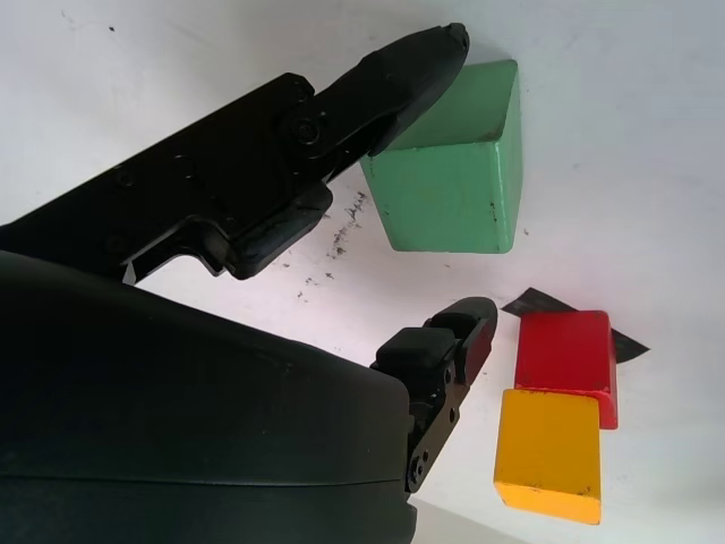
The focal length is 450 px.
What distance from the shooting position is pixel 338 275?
0.285 meters

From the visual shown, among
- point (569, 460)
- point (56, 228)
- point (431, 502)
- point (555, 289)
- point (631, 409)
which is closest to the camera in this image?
point (56, 228)

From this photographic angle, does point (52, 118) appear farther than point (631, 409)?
No

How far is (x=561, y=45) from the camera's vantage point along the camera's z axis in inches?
5.63

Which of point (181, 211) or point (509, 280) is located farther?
point (509, 280)

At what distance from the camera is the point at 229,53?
0.595 feet

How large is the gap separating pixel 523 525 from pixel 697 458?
39.8 cm

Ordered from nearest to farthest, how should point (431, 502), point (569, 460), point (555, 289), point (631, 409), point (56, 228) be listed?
point (56, 228) < point (569, 460) < point (555, 289) < point (631, 409) < point (431, 502)

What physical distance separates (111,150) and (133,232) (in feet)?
0.716

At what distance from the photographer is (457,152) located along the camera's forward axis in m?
0.128

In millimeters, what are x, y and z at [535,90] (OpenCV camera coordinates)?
(58, -65, 156)

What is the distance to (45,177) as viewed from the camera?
0.293m

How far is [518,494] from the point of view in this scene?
0.691ft

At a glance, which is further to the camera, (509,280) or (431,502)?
(431,502)

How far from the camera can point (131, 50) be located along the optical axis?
19.4 cm

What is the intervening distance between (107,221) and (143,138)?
0.636 ft

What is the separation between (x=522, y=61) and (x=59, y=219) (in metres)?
0.144

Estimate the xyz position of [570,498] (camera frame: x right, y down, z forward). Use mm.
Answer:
(88, 100, 197)

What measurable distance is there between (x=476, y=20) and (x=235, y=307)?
28.3cm

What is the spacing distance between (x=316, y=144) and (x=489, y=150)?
0.190ft

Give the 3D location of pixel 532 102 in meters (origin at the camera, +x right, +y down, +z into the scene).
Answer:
(0.058, -0.062, 0.160)

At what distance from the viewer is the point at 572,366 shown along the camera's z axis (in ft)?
0.741

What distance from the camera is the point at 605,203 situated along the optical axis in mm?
185
